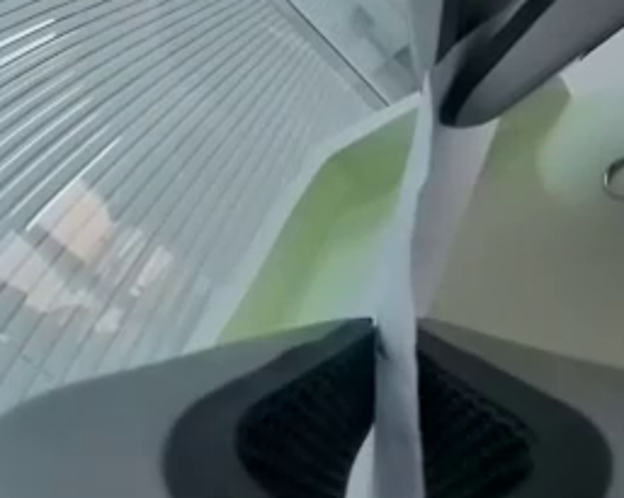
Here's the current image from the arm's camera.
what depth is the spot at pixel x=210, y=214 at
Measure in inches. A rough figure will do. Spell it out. Eighteen inches
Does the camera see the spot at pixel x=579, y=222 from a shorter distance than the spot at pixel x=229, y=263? Yes
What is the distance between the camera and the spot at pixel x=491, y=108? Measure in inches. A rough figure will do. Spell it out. Four inches
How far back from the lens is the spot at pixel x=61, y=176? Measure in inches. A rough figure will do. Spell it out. Thirteen inches
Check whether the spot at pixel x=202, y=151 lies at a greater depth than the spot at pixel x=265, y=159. No
